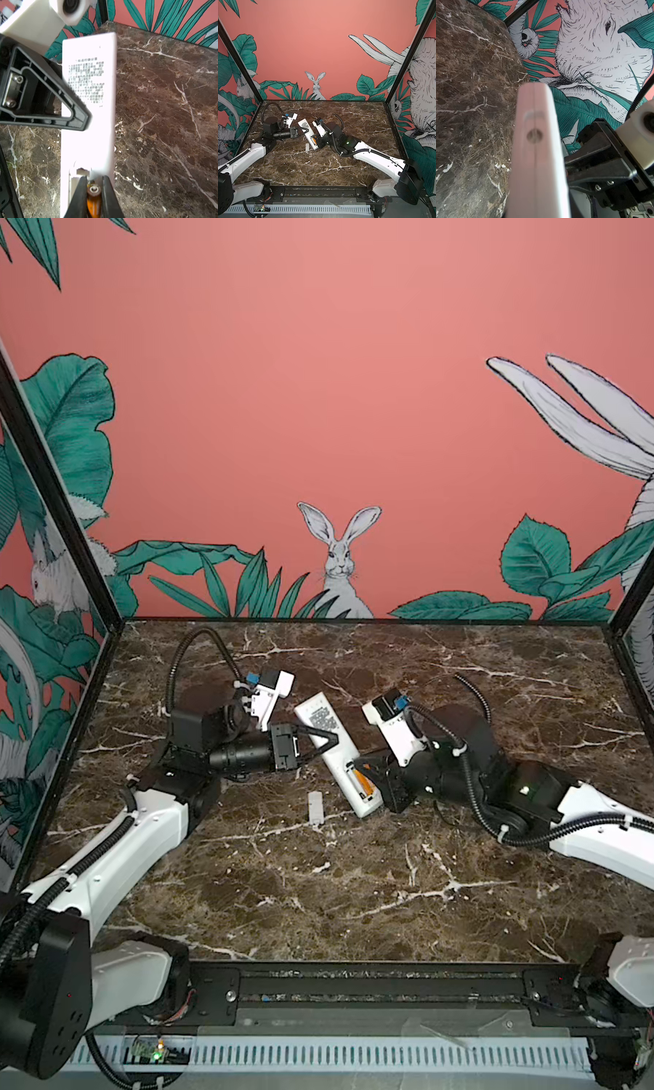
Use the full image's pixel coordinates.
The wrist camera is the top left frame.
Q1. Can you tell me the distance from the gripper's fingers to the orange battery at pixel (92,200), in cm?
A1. About 1.6 cm.

